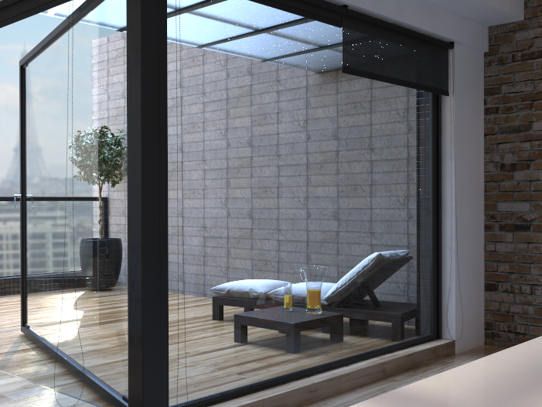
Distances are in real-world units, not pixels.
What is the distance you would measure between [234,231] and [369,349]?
1.41 meters

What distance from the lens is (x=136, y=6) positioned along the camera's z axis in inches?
115

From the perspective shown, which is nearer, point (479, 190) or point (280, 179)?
point (280, 179)

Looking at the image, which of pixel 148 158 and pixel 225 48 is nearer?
pixel 148 158

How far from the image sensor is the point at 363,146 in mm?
4215

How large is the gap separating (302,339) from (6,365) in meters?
1.83

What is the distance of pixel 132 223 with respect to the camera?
9.65ft

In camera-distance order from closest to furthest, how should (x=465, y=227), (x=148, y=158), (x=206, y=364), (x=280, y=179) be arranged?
(x=148, y=158)
(x=206, y=364)
(x=280, y=179)
(x=465, y=227)

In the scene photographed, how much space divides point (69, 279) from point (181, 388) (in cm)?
123

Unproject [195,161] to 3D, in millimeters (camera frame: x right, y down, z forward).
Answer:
(-354, -196, 3181)

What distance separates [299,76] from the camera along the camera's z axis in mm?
3758

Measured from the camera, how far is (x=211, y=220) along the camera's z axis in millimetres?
3258

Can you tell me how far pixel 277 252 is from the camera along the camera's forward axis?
11.9 feet

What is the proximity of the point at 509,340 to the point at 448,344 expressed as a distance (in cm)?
59

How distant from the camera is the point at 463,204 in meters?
4.91

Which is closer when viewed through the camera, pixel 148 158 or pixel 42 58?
pixel 148 158

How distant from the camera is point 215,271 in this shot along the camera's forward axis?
3.28 metres

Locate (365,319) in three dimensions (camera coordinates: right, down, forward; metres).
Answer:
(0.57, 0.71, 4.23)

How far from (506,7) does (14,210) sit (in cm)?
534

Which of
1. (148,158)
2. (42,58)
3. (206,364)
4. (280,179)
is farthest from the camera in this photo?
(42,58)

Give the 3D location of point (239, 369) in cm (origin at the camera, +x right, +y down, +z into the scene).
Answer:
(-16, 82, 340)

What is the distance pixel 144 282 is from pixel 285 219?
101cm

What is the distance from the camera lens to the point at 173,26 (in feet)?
10.1
